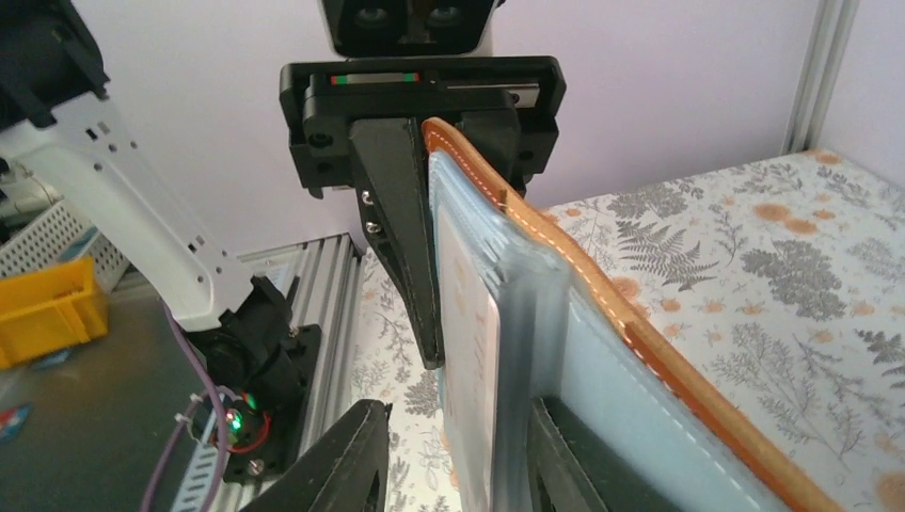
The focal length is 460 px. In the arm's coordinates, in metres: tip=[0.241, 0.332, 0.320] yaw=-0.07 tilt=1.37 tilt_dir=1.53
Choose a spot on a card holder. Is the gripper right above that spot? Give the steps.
Card holder: pixel (727, 472)
Going straight down, the gripper lands: below the picture
Error right in the picture ~ 0.037 m
Error up in the picture ~ -0.027 m (measured parallel to the ground, though from here the point appears above the landing spot)
Picture right, in the arm's axes = (cos(yaw), sin(yaw)) = (cos(-0.07), sin(-0.07)) = (0.998, -0.070)
Picture up, in the arm's axes = (-sin(yaw), cos(yaw)) = (0.070, 0.998)
Move = error right * picture right + error up * picture up = 0.037 * (0.998, -0.070) + (-0.027) * (0.070, 0.998) = (0.035, -0.030) m
New position = tip + move = (0.241, 0.332) + (0.035, -0.030) = (0.276, 0.302) m
Length of the move = sqrt(0.035**2 + (-0.030)**2) = 0.046 m
Lined up (within 0.02 m)? 0.046 >= 0.02, so no
